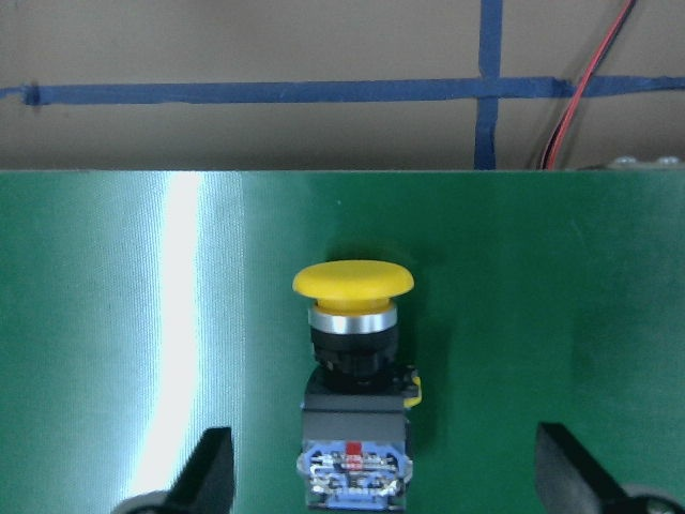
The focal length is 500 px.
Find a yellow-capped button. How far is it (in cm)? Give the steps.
Pixel: (348, 288)
Endpoints: (293, 288), (412, 288)
Size in the image = 412 - 293 = 119 px
True size ~ 4.1 cm
Depth = focal length * true size / size in the image = 500 * 4.1 / 119 = 17.2 cm
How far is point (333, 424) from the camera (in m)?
0.163
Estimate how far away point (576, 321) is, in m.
0.178
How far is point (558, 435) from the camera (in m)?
0.134
